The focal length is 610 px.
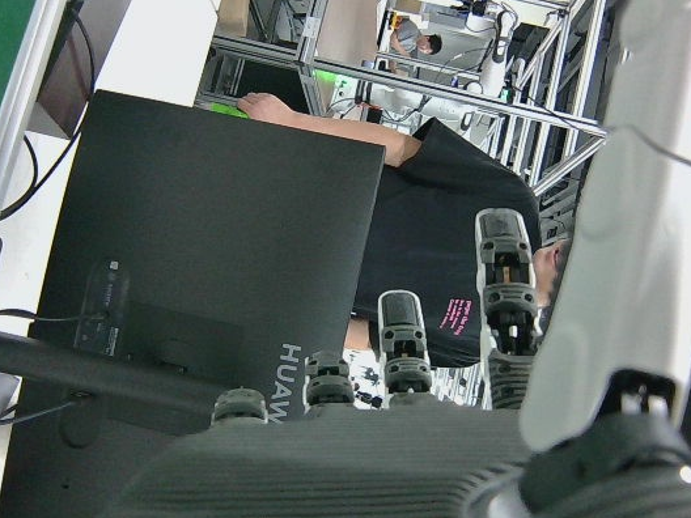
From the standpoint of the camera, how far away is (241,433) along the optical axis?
0.306ft

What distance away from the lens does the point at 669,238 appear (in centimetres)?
6.6

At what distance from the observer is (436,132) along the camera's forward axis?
1.328 meters

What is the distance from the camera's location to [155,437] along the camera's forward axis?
1.988ft

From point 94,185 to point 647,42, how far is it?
0.624 m

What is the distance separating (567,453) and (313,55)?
2.307m

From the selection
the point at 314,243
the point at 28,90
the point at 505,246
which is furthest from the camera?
the point at 314,243

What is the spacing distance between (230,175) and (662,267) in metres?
0.571

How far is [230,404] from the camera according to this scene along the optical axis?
0.641 ft

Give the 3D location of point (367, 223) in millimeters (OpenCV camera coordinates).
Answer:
(21, -36, 599)

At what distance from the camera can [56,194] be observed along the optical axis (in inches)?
29.69

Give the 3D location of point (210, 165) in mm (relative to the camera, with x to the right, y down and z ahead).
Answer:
(-136, -94, 613)

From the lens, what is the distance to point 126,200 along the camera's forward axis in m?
0.618

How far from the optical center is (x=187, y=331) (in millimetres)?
605

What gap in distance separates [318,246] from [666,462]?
541 mm

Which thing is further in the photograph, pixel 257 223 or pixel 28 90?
pixel 257 223

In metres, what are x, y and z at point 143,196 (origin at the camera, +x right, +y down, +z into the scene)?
(-0.203, -0.063, 0.617)

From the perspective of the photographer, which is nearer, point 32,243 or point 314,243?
point 314,243

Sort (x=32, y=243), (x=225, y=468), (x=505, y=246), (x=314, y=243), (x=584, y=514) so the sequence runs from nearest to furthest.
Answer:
(x=584, y=514) → (x=225, y=468) → (x=505, y=246) → (x=314, y=243) → (x=32, y=243)

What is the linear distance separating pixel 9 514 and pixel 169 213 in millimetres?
349

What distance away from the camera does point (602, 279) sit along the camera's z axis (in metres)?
0.069

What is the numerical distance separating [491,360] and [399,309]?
0.067 metres

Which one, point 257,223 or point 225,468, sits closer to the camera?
point 225,468
